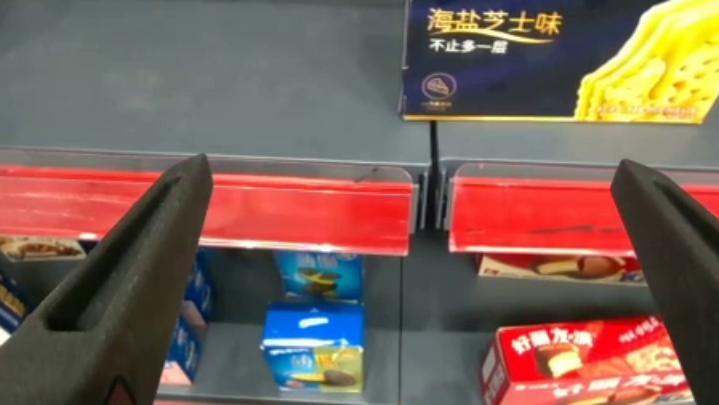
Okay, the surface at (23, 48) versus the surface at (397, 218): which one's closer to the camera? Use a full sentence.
For the surface at (23, 48) versus the surface at (397, 218), closer to the camera is the surface at (397, 218).
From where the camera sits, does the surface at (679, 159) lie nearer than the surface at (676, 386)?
Yes
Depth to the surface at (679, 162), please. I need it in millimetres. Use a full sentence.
The depth of the surface at (679, 162) is 248 millimetres.
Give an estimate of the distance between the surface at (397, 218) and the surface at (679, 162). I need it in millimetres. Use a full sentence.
From the surface at (397, 218) to the surface at (679, 162) it is 140 millimetres.
